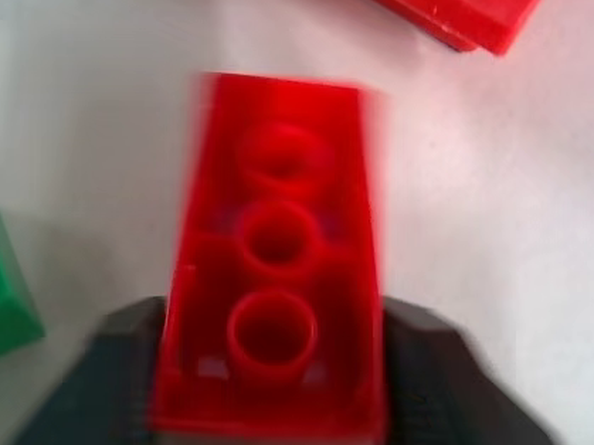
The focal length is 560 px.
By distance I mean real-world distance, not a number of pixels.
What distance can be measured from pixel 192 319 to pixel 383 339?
0.03m

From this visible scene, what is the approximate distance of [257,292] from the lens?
7.7 cm

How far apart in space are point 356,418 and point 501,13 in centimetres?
8.9

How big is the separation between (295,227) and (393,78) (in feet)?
0.24

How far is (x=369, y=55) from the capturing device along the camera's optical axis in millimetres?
146

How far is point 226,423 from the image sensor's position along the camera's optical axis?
0.07 metres

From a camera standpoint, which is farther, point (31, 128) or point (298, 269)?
point (31, 128)

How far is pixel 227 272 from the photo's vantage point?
3.32 inches

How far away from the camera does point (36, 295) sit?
106mm

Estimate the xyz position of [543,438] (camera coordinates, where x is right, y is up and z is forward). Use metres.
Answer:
(0.028, -0.025, 0.065)

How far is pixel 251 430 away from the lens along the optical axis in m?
0.07

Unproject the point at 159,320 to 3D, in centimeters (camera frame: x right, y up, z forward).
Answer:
(-2.0, -1.5, 8.1)

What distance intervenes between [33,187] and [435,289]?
0.289 ft

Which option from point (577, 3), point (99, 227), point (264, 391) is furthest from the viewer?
point (577, 3)

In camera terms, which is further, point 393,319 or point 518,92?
point 518,92

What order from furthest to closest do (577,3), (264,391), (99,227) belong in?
1. (577,3)
2. (99,227)
3. (264,391)

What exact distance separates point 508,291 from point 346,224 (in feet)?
0.15

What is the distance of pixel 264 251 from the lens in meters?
0.09

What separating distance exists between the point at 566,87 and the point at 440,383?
0.10m

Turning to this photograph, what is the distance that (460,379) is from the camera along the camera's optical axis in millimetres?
68

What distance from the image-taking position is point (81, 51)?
0.459 ft

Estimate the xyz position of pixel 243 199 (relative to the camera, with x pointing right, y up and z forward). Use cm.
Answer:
(-0.9, 0.4, 9.1)
